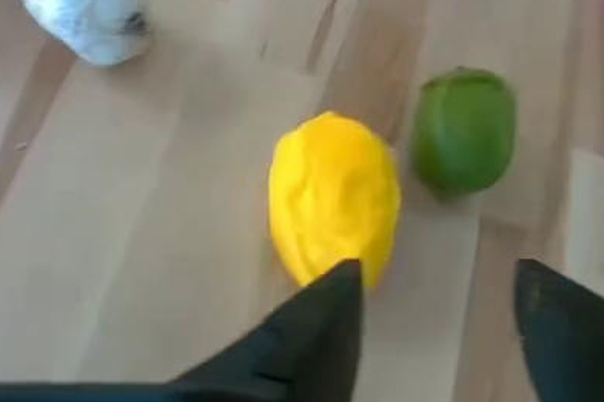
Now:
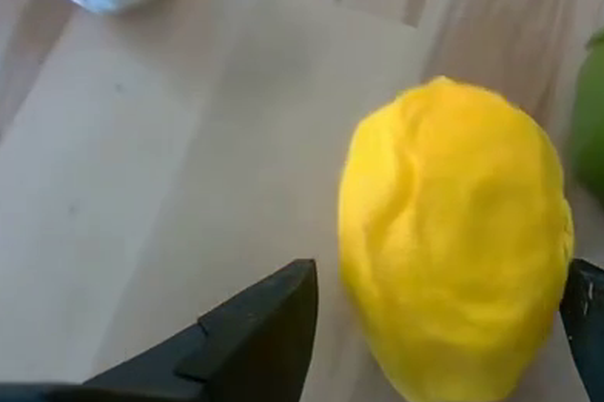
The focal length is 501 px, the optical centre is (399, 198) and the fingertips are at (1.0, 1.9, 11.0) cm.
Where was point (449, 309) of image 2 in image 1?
[331, 239]
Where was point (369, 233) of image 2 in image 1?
[288, 202]
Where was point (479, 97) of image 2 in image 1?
[348, 125]
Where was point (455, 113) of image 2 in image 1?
[334, 134]
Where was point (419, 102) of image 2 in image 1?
[314, 127]
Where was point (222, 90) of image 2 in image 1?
[184, 117]
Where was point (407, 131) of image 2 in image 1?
[308, 144]
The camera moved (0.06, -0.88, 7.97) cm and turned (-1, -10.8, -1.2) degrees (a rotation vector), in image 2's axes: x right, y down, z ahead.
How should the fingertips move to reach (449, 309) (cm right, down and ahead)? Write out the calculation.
Match in image 1: (331, 239)
Lens distortion: small
Without the rotation = (331, 239) rotated by (1, 10.8, 1.2) degrees = (425, 229)
Disparity in y = 229 - 309 = -80 px
Pixels from centre = 229 - 198 = 31 px
Depth = (focal length × move down - pixels from centre × move ahead) / disparity = (501 × (-0.88) - 31 × 7.97) / (-80) = (-440.88 - 247.07) / (-80) = -687.95 / (-80) = 8.6 cm
Right of the camera = (x - centre x) × depth / focal length = (449 - 399) × 8.6 / 501 = 0.9 cm
Down from the camera = (y - centre y) × depth / focal length = (309 - 198) × 8.6 / 501 = 1.9 cm
From the fingertips = (right, down, depth) - fingertips = (0.9, 1.9, 8.6) - (1.0, 1.9, 11.0) = (-0.1, 0.0, -2.4) cm
Between the fingers? yes
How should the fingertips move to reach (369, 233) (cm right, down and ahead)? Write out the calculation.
Match in image 1: (288, 202)
Lens distortion: small
Without the rotation = (288, 202) rotated by (1, 10.8, 1.2) degrees = (384, 192)
Disparity in y = 192 - 233 = -41 px
Pixels from centre = 192 - 198 = -6 px
Depth = (focal length × move down - pixels from centre × move ahead) / disparity = (501 × (-0.88) - (-6) × 7.97) / (-41) = (-440.88 - (-47.82)) / (-41) = -393.06 / (-41) = 9.6 cm
Right of the camera = (x - centre x) × depth / focal length = (369 - 399) × 9.6 / 501 = -0.6 cm
Down from the camera = (y - centre y) × depth / focal length = (233 - 198) × 9.6 / 501 = 0.7 cm
From the fingertips = (right, down, depth) - fingertips = (-0.6, 0.7, 9.6) - (1.0, 1.9, 11.0) = (-1.6, -1.2, -1.4) cm
Between the fingers? maybe
